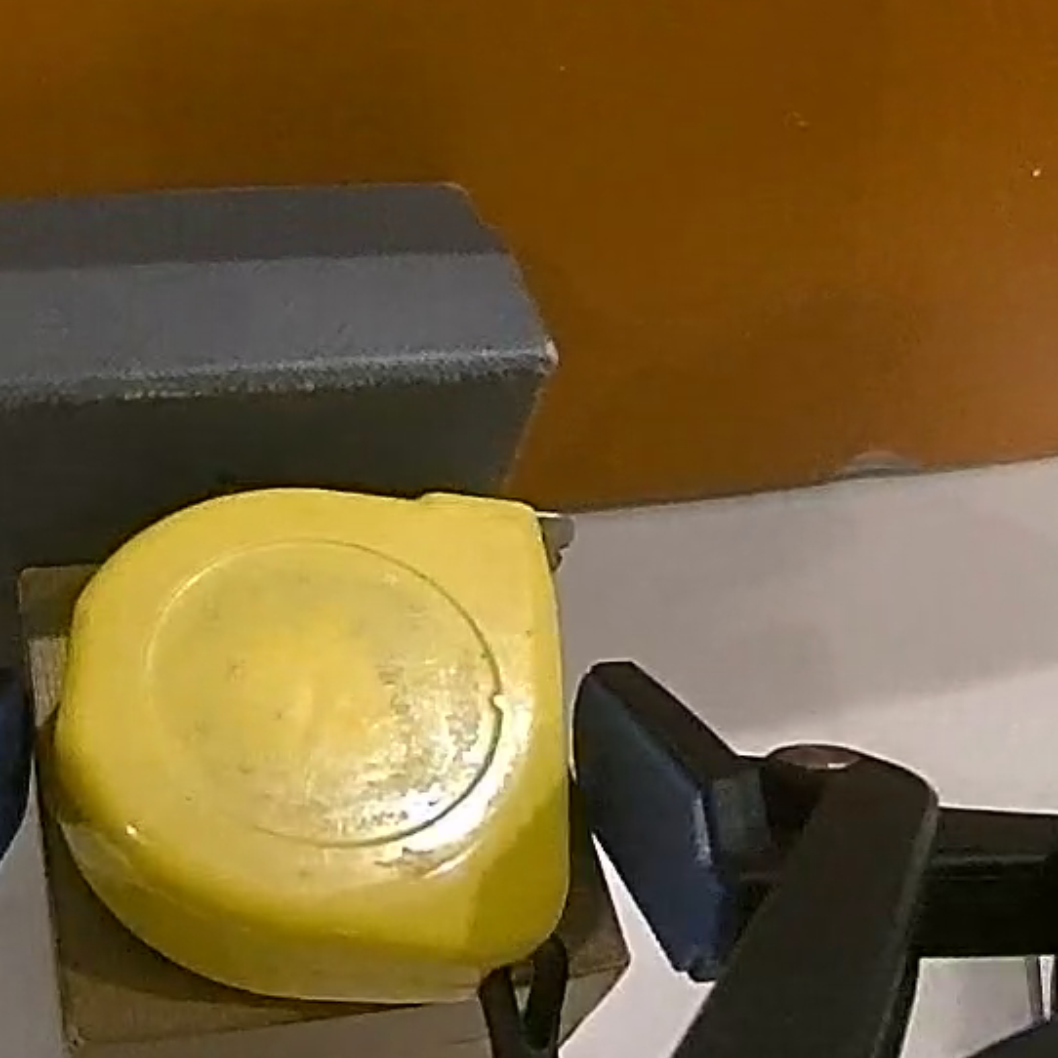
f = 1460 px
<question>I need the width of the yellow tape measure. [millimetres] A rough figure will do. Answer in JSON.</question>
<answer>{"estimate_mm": 47}</answer>
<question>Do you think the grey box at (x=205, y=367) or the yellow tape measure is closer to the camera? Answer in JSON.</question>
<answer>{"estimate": "yellow tape measure"}</answer>
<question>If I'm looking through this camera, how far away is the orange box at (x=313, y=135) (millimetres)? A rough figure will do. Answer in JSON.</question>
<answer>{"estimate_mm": 174}</answer>
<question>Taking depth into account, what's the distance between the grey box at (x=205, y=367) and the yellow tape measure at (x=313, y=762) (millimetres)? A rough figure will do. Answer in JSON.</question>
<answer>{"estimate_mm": 47}</answer>
